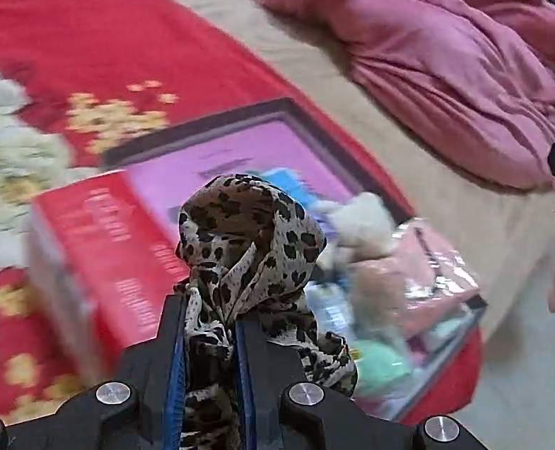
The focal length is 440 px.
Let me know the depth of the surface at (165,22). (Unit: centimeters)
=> 53.4
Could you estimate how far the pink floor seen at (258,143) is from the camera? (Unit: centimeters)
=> 44.2
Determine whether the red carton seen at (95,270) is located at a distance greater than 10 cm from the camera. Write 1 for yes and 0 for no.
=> 1
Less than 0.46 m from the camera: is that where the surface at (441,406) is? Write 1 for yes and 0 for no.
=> 1
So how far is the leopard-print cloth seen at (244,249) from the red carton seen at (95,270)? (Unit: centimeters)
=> 12.9
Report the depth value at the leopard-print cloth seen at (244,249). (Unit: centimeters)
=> 12.0
